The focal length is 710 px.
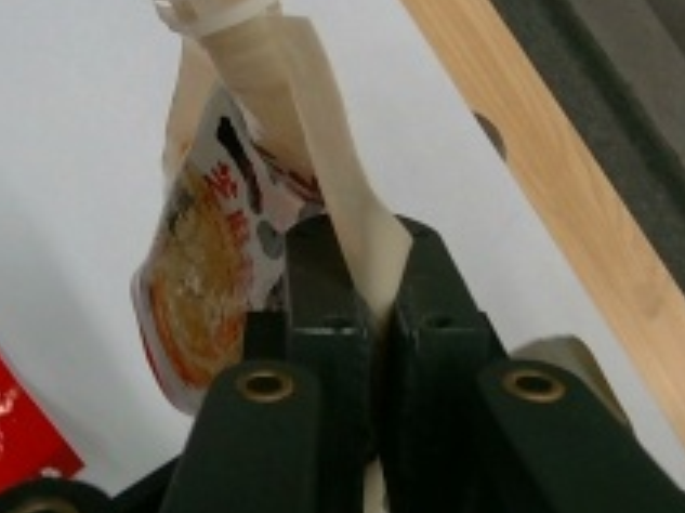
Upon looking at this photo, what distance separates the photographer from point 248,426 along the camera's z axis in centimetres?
6.4

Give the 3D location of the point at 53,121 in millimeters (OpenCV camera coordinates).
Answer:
(-140, -65, 329)

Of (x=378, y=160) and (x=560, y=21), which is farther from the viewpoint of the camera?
(x=560, y=21)

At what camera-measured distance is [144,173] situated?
1.116ft

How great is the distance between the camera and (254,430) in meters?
0.064

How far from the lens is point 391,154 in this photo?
40.2 centimetres

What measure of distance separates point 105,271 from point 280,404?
0.897 ft

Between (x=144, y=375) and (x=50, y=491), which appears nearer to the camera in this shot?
(x=50, y=491)

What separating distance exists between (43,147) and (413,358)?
0.294m

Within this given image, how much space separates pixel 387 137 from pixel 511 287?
0.110 metres

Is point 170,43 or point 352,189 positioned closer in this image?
point 352,189

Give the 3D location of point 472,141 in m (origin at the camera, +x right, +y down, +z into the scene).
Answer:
(0.077, -0.070, 0.429)

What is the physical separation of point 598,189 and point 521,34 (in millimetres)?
949

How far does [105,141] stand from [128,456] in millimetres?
149

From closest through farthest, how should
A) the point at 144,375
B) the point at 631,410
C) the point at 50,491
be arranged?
the point at 50,491 < the point at 144,375 < the point at 631,410

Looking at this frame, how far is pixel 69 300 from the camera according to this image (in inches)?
12.23

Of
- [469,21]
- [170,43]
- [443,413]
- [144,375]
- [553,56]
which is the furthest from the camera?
[553,56]

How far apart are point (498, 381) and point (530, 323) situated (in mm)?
349

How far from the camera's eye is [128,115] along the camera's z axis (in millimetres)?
345

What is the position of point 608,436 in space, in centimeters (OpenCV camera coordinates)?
(2.3, 1.6, 6.5)

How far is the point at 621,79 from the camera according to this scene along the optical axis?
140.7 cm

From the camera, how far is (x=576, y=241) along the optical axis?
465 mm

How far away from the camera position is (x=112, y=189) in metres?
0.332
